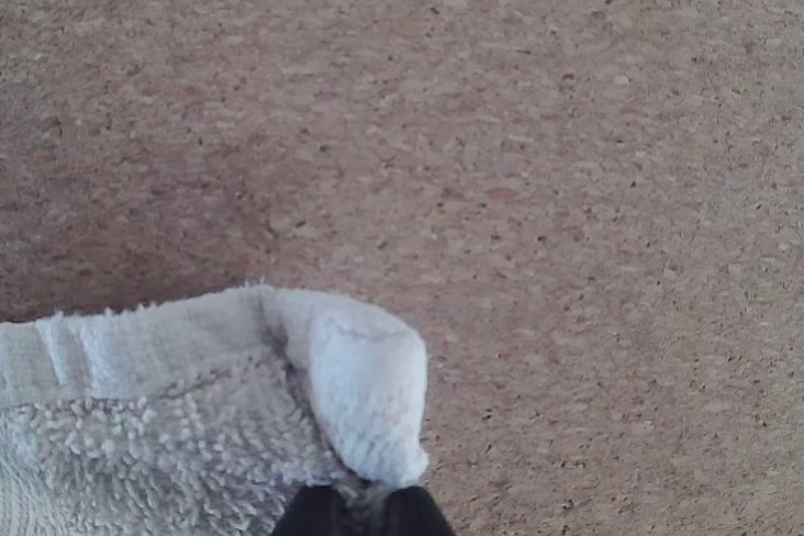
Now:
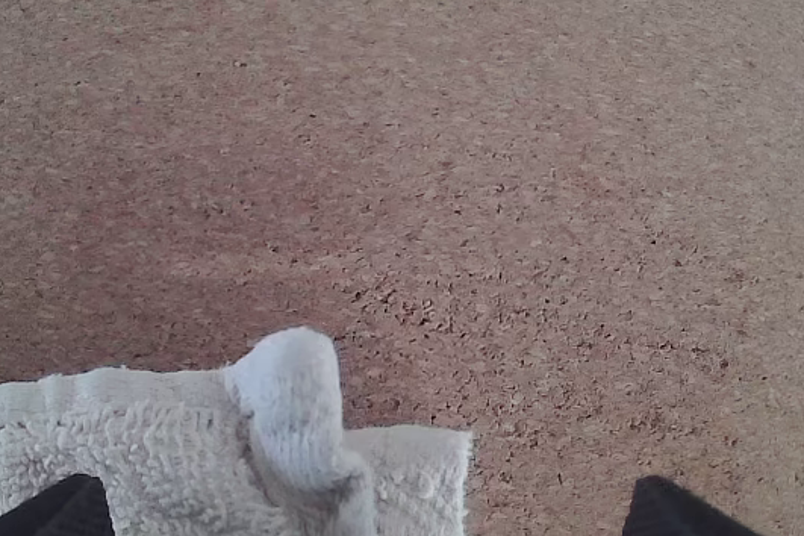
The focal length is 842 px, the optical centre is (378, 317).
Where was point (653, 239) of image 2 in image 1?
[745, 530]
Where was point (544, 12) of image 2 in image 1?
[648, 233]
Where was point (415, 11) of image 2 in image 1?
[458, 253]
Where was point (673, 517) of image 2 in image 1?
on the gripper
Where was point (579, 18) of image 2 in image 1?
[695, 237]
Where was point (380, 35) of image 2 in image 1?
[406, 300]
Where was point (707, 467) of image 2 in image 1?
out of view
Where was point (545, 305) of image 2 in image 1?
out of view
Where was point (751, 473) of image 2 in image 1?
out of view
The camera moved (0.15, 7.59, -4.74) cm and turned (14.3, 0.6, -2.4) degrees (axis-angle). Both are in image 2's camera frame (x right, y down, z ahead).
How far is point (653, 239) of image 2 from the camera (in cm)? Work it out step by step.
In image 1: (745, 530)
Lens distortion: too large to triangulate
Estimated depth: about 14.8 cm
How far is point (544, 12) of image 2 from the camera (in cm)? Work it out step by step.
In image 1: (648, 233)
Lens distortion: too large to triangulate
Estimated depth: about 15.1 cm
